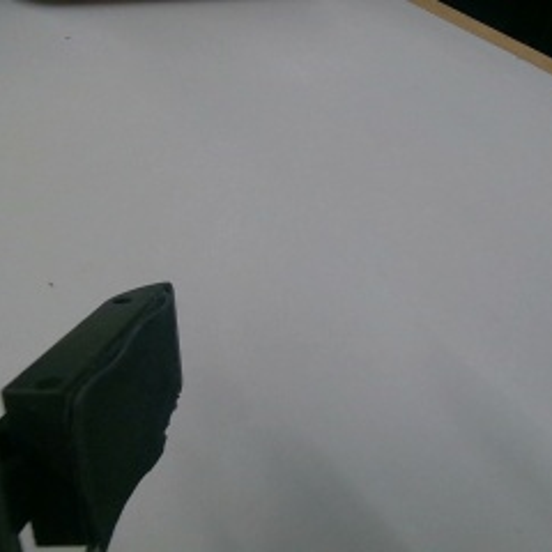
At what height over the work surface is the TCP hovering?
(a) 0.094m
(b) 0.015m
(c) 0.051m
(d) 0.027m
c
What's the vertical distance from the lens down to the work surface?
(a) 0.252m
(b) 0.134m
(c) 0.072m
b
